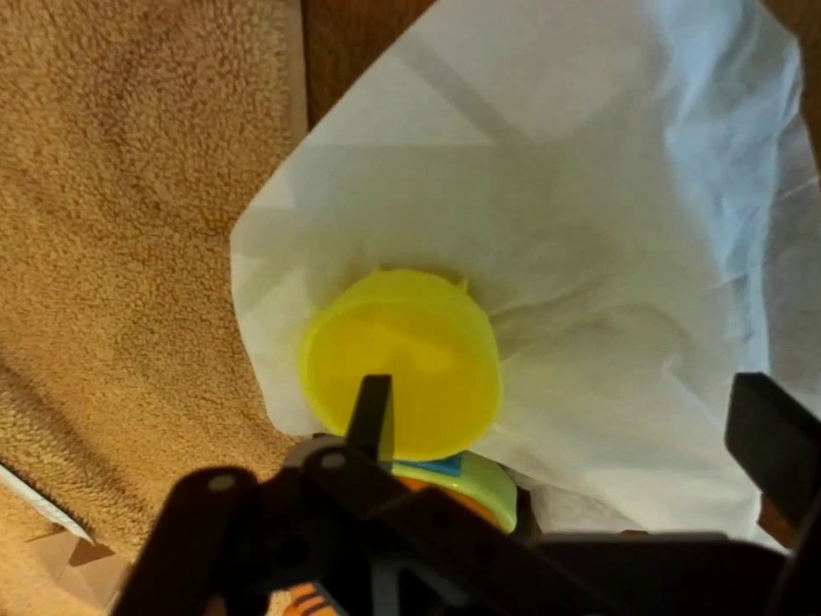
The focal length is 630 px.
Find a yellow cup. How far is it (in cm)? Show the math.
Position in the image: (408, 369)
Edge pixels: (310, 322), (501, 403)
Size in the image = √((501 − 310)² + (403 − 322)²) = 207 px
True size ≈ 6.0 cm
Distance = focal length × true size ÷ size in the image = 630 × 6.0 ÷ 207 = 18.3 cm
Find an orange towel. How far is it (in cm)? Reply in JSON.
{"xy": [109, 215], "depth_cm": 20.0}
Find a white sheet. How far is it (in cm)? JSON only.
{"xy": [562, 215], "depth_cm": 17.0}
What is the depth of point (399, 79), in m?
0.160
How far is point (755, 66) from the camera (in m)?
0.136
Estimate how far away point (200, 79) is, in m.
0.171
